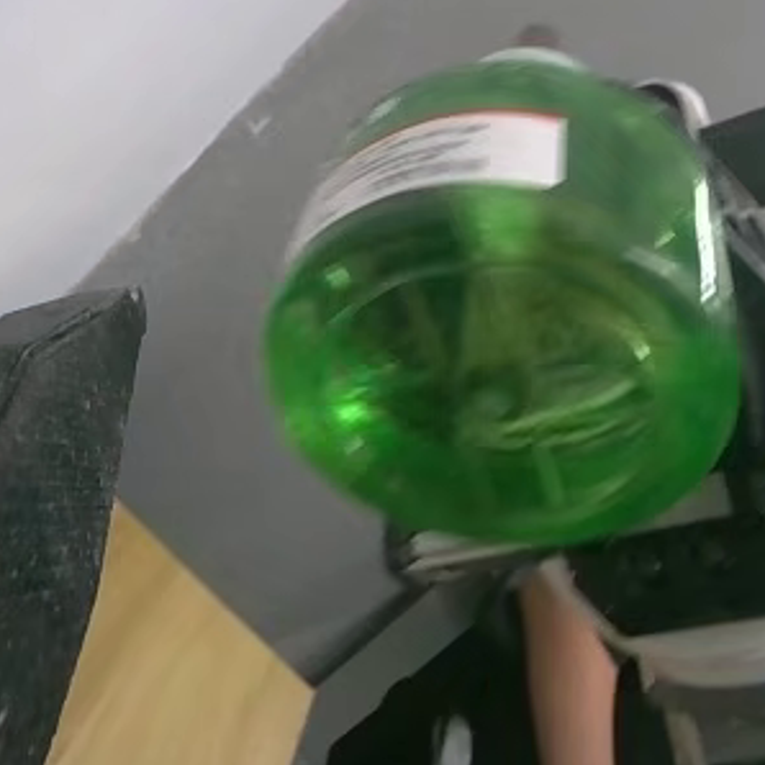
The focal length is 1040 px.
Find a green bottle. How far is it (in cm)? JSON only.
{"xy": [501, 350], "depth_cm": 12.4}
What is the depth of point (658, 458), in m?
0.12
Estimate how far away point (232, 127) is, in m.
0.74
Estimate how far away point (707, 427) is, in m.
0.13
